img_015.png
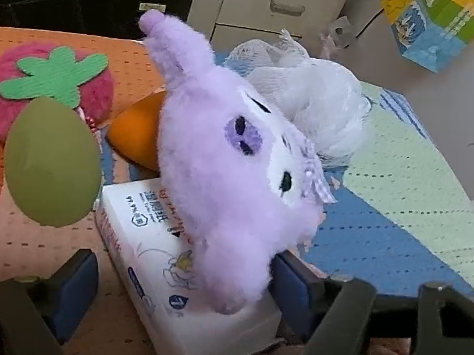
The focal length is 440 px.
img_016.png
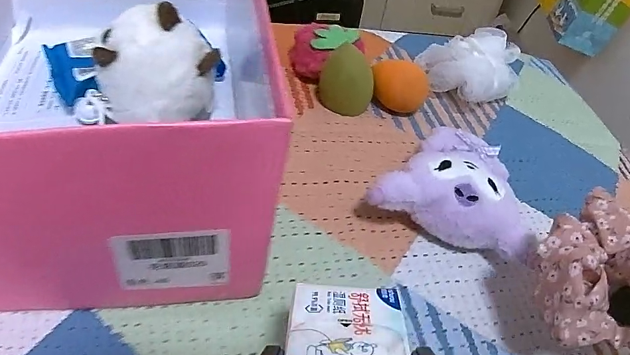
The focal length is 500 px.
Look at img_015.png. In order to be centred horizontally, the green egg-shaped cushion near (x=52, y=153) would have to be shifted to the right.
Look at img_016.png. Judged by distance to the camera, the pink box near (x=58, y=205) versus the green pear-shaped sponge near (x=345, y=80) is closer.
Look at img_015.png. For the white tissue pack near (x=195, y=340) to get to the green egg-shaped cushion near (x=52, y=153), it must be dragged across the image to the left.
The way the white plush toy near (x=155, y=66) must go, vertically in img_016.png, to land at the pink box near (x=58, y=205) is down.
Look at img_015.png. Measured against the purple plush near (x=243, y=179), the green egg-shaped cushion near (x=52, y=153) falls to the left in the image.
